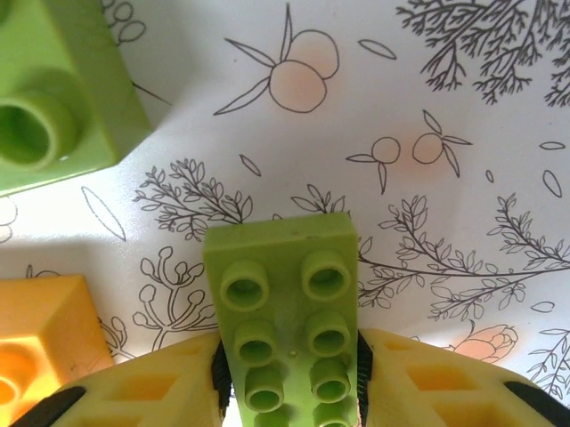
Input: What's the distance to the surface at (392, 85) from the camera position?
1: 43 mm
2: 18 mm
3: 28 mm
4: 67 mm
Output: 4
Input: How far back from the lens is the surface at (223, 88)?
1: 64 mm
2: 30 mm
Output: 1
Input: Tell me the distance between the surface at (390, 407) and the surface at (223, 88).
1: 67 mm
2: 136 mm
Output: 1
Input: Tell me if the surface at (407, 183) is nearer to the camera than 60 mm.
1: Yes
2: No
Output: 2
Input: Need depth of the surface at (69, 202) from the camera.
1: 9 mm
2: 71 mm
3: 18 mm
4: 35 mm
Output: 2
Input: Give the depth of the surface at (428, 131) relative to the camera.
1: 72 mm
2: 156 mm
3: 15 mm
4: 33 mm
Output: 1
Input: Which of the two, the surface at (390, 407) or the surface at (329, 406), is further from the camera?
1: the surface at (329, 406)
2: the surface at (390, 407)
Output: 1
